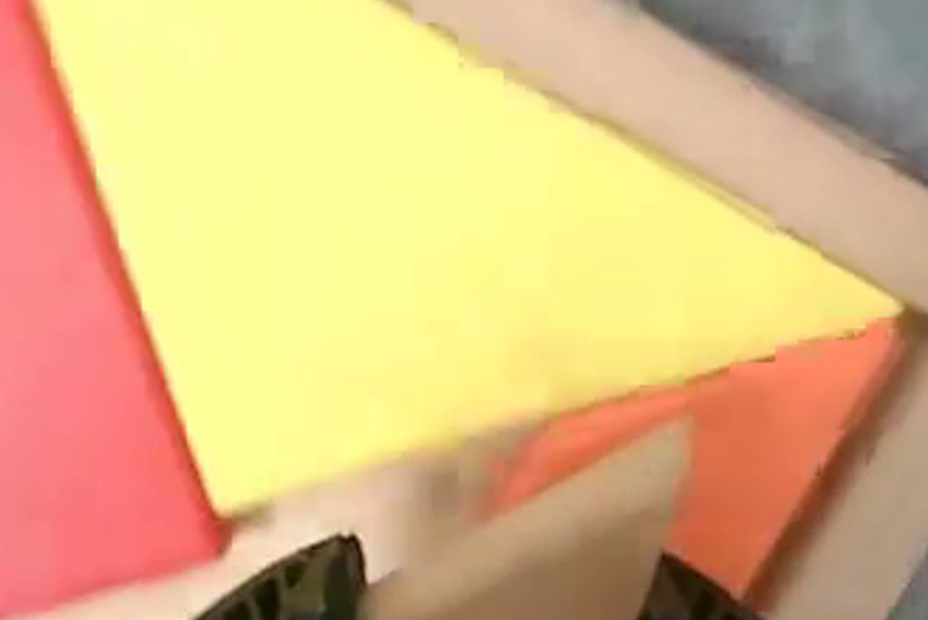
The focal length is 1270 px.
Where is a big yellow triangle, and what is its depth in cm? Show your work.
Location: (394, 256)
Edge pixels: (191, 445), (435, 34)
Apparent size = √((435 − 191)² + (445 − 34)²) = 478 px
Actual size ≈ 4.5 cm
Depth = focal length × actual size / apparent size = 1270 × 4.5 / 478 = 12.0 cm
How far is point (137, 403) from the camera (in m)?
0.12
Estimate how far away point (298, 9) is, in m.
0.11
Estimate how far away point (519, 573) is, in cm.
11.0
